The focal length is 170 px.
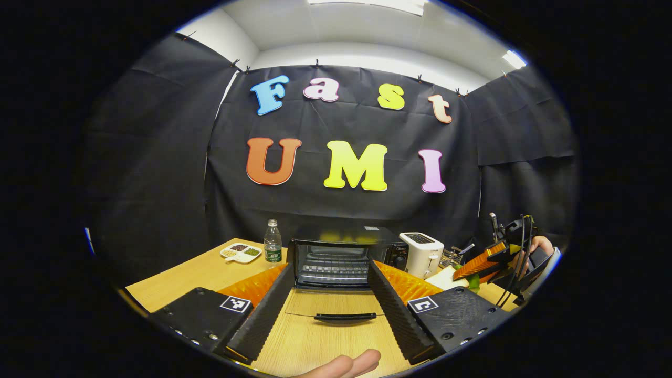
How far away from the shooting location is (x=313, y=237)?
1.389 feet

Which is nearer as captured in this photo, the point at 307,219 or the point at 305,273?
the point at 305,273

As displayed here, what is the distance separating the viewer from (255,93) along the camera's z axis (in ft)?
2.670

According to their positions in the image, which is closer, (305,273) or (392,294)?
(392,294)

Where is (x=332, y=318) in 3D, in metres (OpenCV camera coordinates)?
(-0.004, 0.321, 0.273)

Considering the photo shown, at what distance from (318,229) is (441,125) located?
3.347 feet

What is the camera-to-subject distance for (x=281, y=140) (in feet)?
2.760

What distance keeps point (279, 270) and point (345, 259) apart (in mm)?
496

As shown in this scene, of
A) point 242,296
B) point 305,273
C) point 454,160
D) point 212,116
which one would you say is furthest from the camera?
point 454,160

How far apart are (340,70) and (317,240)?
3.904 ft

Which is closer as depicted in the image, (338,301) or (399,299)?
(399,299)

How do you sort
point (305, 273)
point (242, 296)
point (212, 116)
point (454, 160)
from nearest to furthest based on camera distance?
point (242, 296), point (305, 273), point (212, 116), point (454, 160)

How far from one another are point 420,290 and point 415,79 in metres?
1.446

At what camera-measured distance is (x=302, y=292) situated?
39.8 centimetres

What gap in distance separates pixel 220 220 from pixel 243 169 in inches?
14.24

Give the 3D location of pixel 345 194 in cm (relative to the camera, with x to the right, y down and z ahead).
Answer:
(5.7, 1.2, 84.8)

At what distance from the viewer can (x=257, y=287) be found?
3.52 inches

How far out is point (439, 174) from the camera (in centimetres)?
82.1

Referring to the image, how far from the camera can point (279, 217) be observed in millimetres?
821

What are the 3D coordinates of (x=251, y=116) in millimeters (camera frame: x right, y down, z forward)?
(-492, -510, 816)

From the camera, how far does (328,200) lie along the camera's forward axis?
844 mm

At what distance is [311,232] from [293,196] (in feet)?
1.339

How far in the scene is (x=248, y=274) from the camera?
438 millimetres
